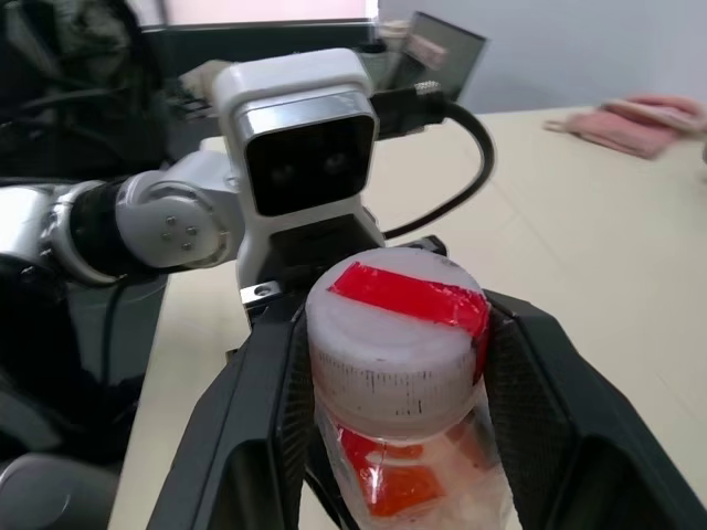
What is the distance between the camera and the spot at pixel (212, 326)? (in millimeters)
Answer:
376 millimeters
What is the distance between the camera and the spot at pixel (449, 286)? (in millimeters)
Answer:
86 millimeters
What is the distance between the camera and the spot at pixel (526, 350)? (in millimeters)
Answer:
72 millimeters
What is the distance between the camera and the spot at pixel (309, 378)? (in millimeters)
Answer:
84 millimeters
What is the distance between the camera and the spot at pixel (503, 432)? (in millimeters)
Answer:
80 millimeters
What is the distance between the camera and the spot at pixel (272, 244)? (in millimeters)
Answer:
160 millimeters
